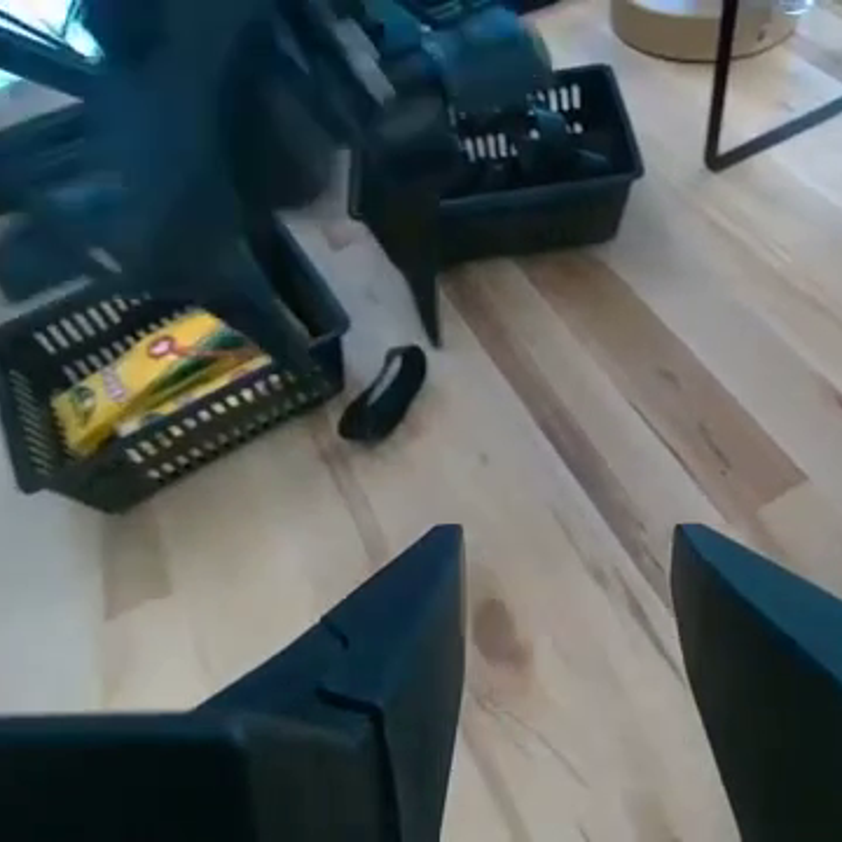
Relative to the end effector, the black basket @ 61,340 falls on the left.
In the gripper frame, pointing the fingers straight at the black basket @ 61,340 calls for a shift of 241 mm to the left and 41 mm down.
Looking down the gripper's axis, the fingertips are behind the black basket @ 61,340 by 277 mm.
